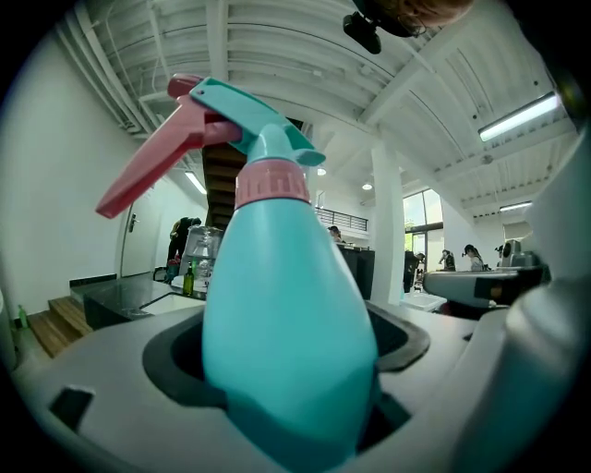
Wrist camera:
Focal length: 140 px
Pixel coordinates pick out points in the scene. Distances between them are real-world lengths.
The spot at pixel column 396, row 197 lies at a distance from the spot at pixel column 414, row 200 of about 6.55 m.
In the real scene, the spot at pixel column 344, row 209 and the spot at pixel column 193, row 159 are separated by 6.61 m, point to point.
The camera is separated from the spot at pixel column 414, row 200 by 5.57 m.
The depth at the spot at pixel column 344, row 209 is 6.96 m.
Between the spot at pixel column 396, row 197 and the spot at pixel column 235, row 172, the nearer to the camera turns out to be the spot at pixel column 396, row 197.
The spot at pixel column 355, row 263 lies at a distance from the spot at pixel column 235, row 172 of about 2.12 m.
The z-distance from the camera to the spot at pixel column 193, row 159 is 2.17 m.
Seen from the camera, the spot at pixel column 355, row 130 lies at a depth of 1.33 m.
